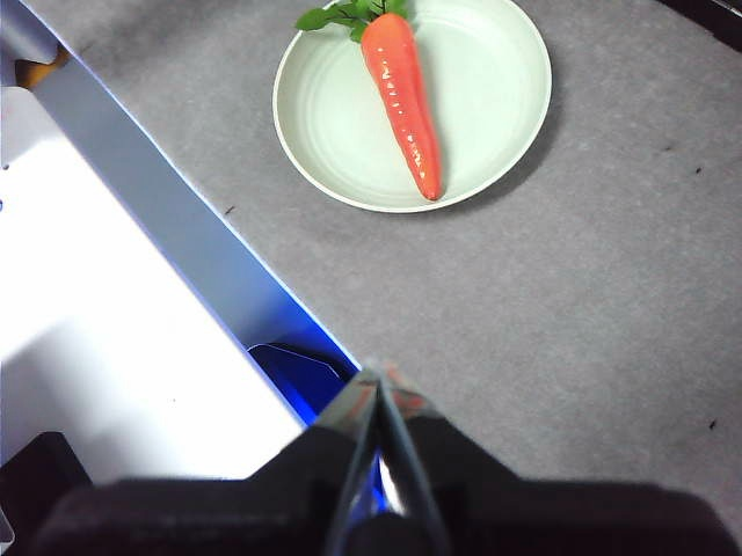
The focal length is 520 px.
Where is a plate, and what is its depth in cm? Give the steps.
Position in the image: (482, 51)
Opposite edges: (282, 145), (549, 68)
Apparent size = √((549 - 282)² + (145 - 68)²) = 278 px
True size ≈ 19.5 cm
Distance from the camera = focal length × true size / apparent size = 520 × 19.5 / 278 = 36.5 cm
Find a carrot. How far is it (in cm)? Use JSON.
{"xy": [377, 22], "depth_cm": 38.5}
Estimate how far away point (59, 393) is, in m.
0.365
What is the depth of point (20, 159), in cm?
43.2
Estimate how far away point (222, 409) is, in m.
0.347
